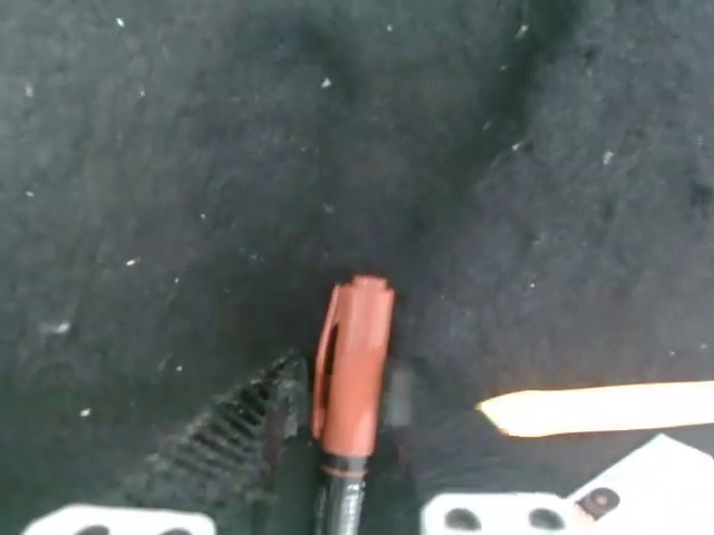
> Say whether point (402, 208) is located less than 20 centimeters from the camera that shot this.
Yes.
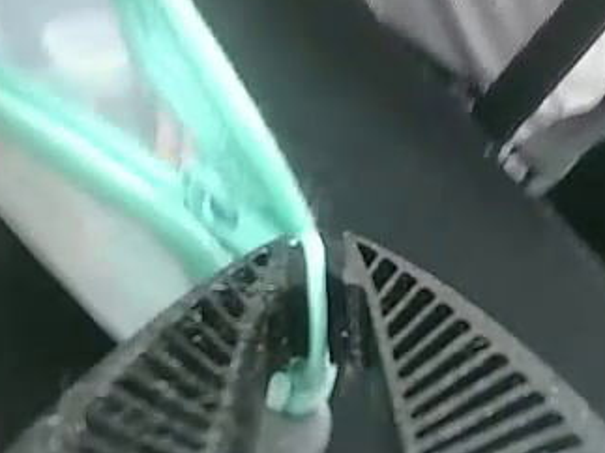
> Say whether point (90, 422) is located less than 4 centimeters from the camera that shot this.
No.
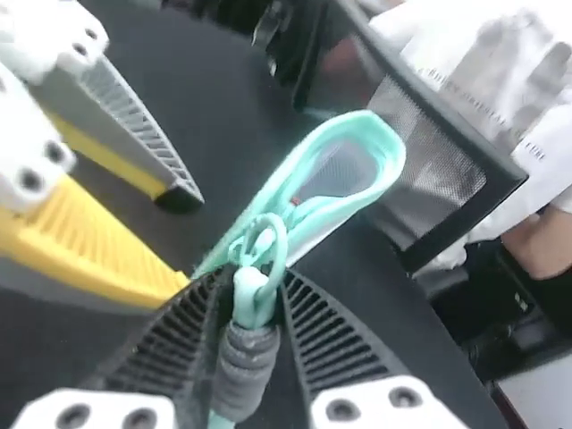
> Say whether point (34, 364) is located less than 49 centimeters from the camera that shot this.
Yes.
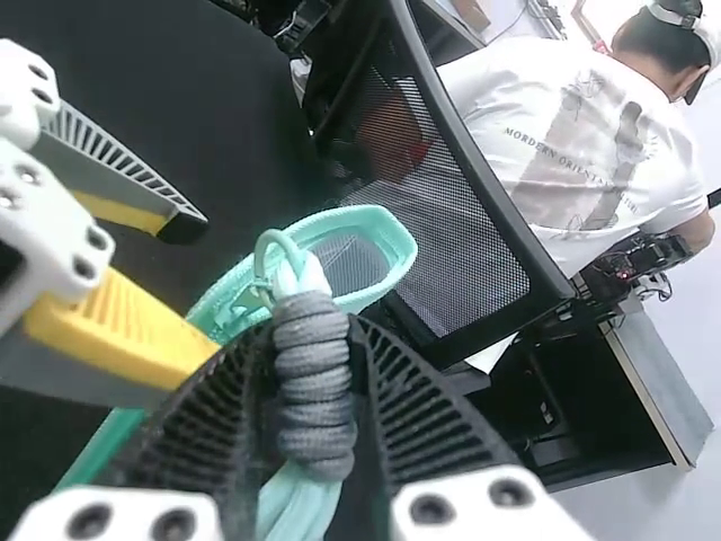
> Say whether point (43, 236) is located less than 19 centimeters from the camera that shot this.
Yes.
